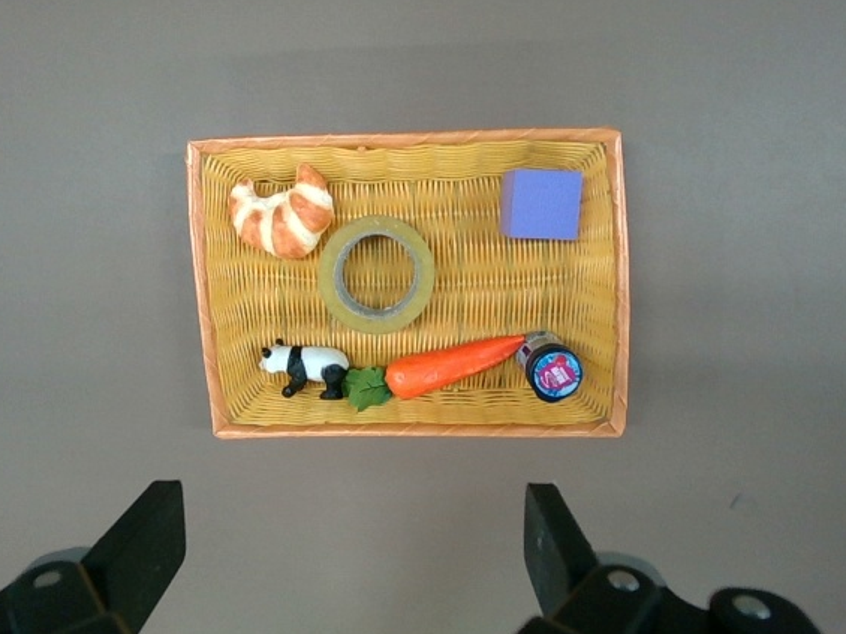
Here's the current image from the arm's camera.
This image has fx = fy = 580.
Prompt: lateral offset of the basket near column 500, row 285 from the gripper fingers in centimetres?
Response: Right 12.0 cm.

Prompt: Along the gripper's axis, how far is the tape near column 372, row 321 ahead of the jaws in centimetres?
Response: 39.5 cm.

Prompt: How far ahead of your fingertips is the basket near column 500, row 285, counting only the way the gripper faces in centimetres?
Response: 42.9 cm.

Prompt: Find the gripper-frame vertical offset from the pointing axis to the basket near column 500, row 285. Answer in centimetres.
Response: Up 3.8 cm.

